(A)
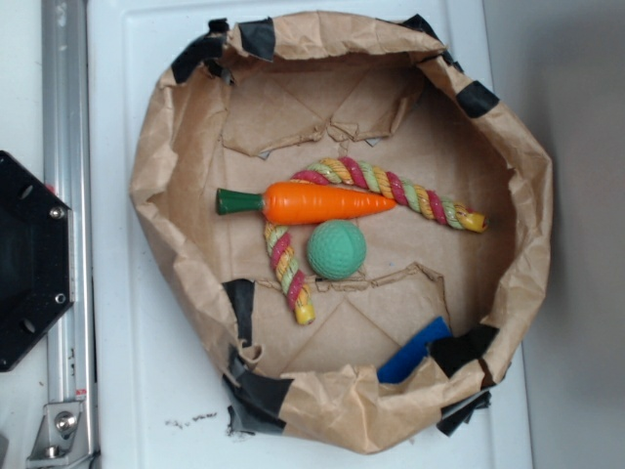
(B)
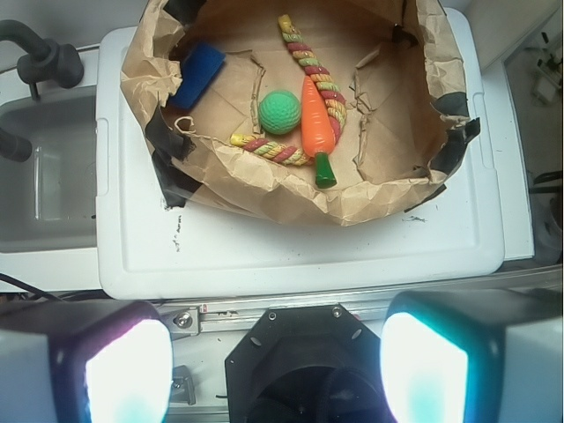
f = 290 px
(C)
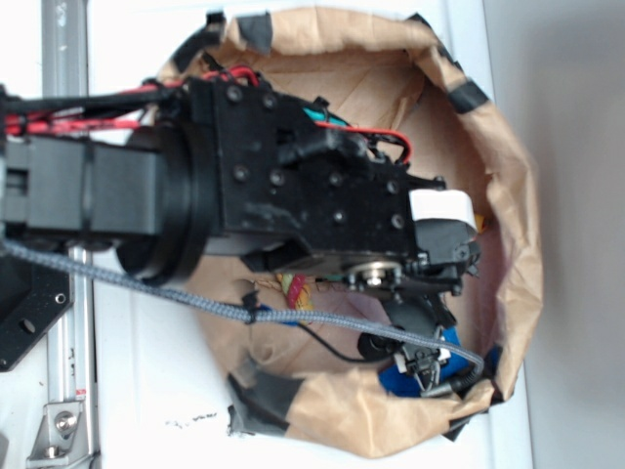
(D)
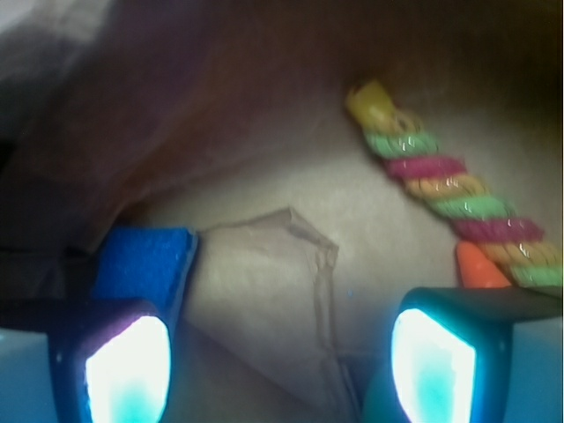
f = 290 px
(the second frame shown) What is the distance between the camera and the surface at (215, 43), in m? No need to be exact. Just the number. 0.30
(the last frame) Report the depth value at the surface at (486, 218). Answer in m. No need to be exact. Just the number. 0.09
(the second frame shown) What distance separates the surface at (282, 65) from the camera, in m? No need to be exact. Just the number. 0.30
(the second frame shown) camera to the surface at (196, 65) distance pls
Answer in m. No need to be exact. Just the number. 0.29
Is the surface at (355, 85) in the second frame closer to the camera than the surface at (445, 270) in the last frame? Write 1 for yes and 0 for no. 0
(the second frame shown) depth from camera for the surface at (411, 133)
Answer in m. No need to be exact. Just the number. 0.29
